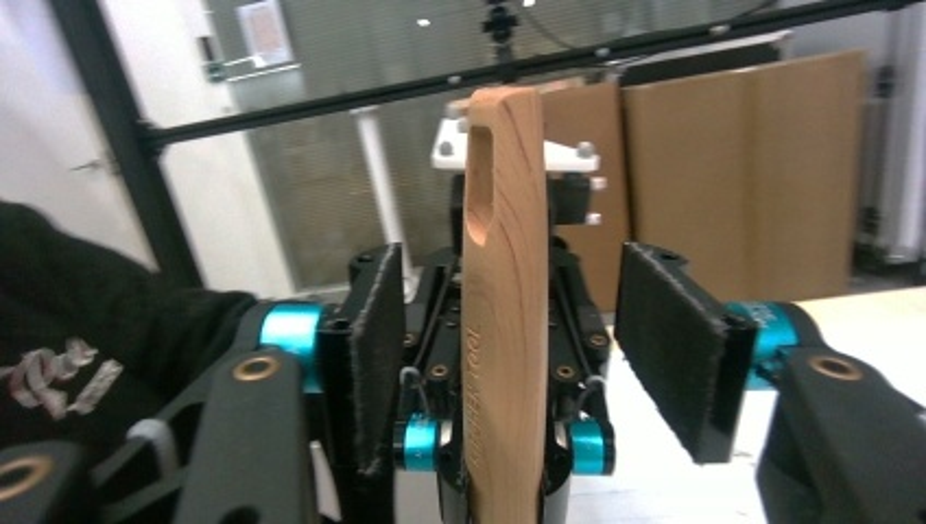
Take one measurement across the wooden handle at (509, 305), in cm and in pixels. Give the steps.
Physical span ≈ 1.8 cm
Opposite edges: (464, 305), (547, 305)
Span in the image = 547 - 464 = 83 px
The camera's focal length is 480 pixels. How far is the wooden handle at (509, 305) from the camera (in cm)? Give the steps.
Depth = focal length * physical span / span in the image = 480 * 1.8 / 83 = 10.4 cm
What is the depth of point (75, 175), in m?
1.669
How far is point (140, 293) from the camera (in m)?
0.383
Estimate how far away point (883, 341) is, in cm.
46.5
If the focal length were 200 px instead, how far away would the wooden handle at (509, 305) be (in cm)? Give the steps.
Depth = focal length * physical span / span in the image = 200 * 1.8 / 83 = 4.3 cm
